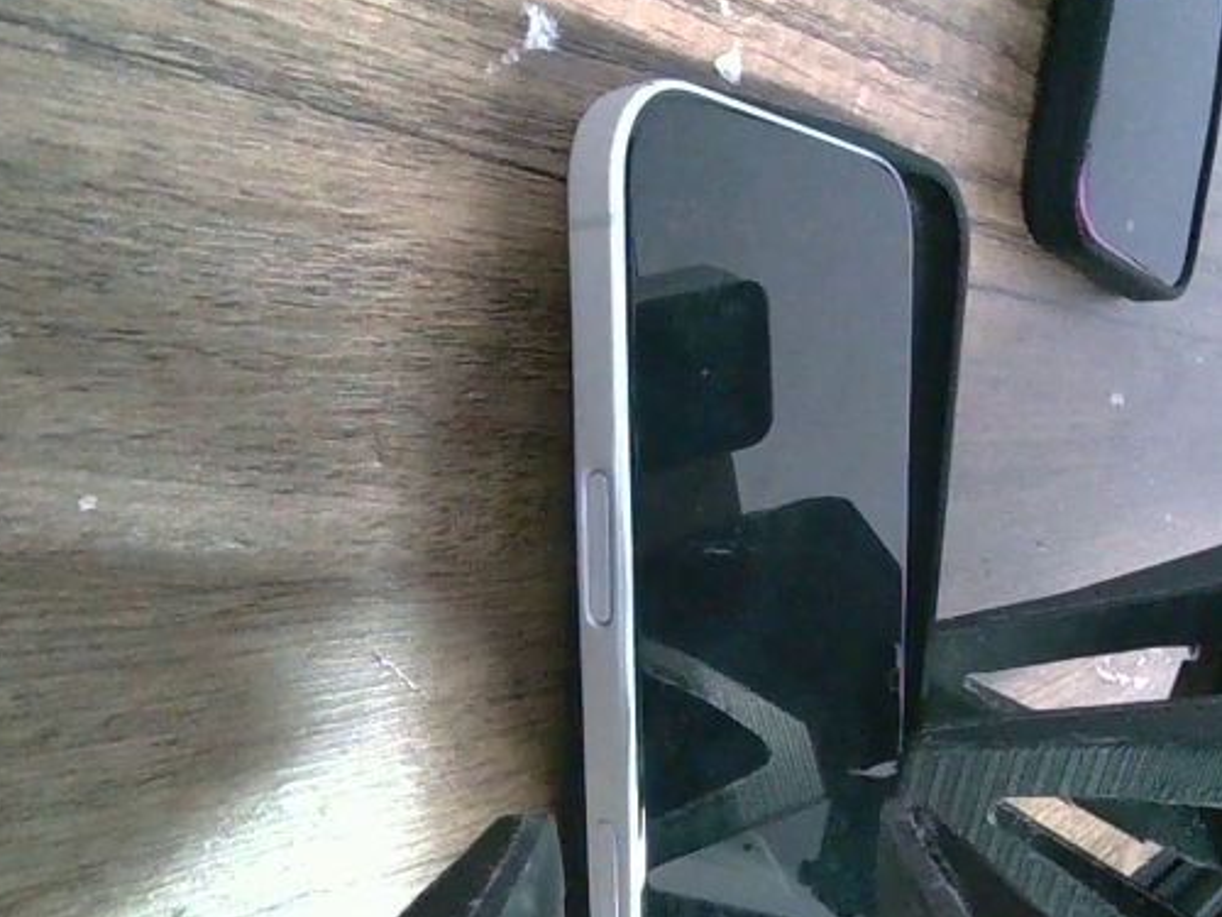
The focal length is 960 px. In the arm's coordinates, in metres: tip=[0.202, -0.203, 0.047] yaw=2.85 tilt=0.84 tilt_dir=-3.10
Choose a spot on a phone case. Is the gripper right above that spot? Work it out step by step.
Phone case: pixel (944, 365)
Going straight down, the gripper lands at: (487, 749)
Gap right in the picture ≈ 0.092 m
Gap up in the picture ≈ 0.046 m
Picture right, in the arm's axes = (cos(yaw), sin(yaw)) = (cos(2.85), sin(2.85)) = (-0.958, 0.287)
Picture up, in the arm's axes = (-sin(yaw), cos(yaw)) = (-0.287, -0.958)
Move = gap right * picture right + gap up * picture up = 0.092 * (-0.958, 0.287) + 0.046 * (-0.287, -0.958) = (-0.101, -0.018) m
New position = tip + move = (0.202, -0.203) + (-0.101, -0.018) = (0.101, -0.221) m
Length of the move = sqrt((-0.101)^2 + (-0.018)^2) = 0.103 m
Lined up (within 0.02 m)? 0.103 >= 0.02, so no
